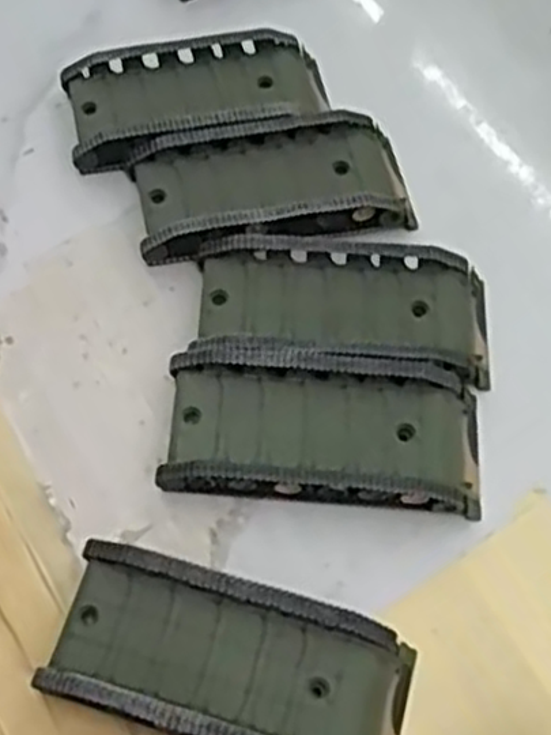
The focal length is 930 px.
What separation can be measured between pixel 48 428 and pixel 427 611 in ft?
0.425

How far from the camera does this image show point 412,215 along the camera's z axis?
0.338m

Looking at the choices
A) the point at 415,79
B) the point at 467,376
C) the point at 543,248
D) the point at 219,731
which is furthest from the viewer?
the point at 415,79

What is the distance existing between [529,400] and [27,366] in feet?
0.547

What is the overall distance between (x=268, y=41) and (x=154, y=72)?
0.045 meters

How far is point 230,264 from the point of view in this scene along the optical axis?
31.5cm

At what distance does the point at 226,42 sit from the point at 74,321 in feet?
0.410

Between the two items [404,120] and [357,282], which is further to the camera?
[404,120]

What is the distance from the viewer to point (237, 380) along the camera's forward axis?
29.5 cm

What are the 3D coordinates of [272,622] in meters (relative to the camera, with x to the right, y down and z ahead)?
(-0.001, 0.071, 0.258)

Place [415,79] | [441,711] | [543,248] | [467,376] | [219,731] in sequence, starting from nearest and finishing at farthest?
[219,731], [441,711], [467,376], [543,248], [415,79]

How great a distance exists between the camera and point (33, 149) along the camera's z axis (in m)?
0.346

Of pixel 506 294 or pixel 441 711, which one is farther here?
pixel 506 294

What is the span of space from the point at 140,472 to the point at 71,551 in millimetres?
32

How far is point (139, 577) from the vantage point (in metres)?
0.263

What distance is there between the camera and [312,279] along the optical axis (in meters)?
0.313

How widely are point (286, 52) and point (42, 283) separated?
132 mm

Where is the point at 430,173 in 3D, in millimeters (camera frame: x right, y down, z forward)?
(58, -72, 353)

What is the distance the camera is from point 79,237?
0.328 m

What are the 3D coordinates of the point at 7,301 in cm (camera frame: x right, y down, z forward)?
(-9.1, -2.3, 31.5)

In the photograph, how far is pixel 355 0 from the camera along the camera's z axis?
0.397 metres

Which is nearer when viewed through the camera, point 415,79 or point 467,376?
point 467,376

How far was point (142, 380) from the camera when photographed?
305mm
